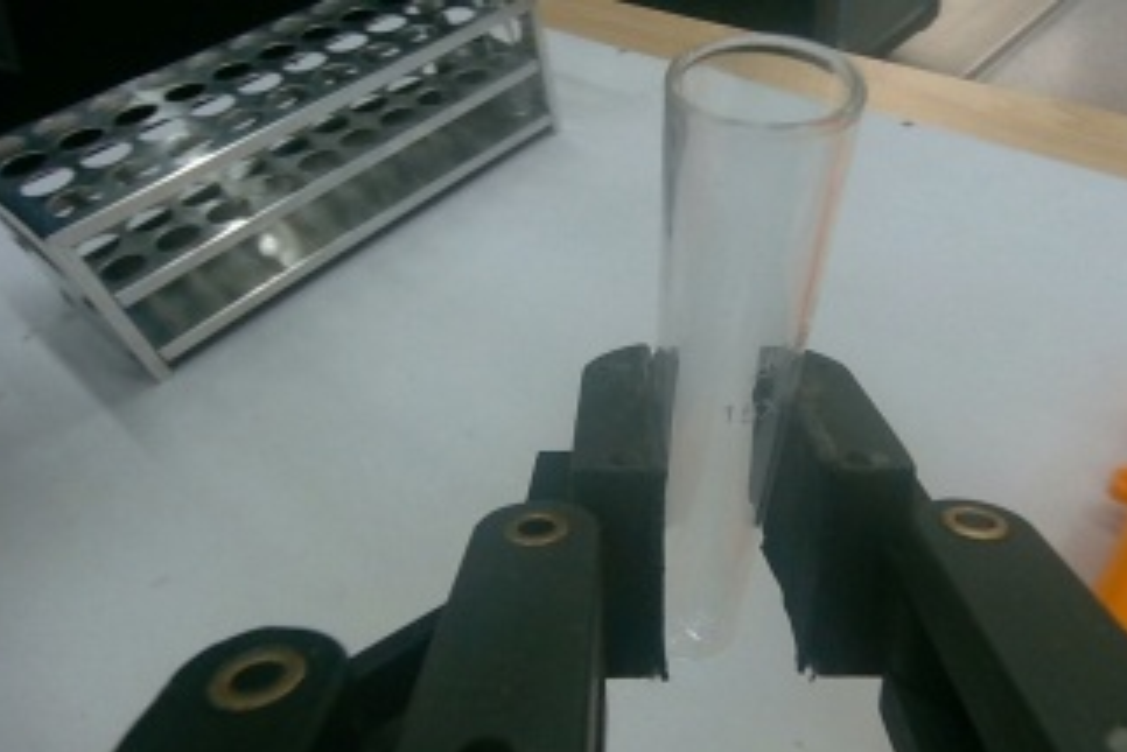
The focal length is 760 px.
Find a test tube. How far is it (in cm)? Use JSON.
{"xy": [764, 96], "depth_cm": 7.2}
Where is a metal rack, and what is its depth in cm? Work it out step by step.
Pixel: (204, 183)
Endpoints: (53, 268), (544, 64)
Span in pixels = sqrt((544 - 53)^2 + (268 - 64)^2) = 532 px
True span: about 24.1 cm
Distance = focal length * true span / span in pixels = 760 * 24.1 / 532 = 34.4 cm
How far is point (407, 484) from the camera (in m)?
0.270
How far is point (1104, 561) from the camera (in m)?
0.225
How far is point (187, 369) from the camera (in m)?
0.321
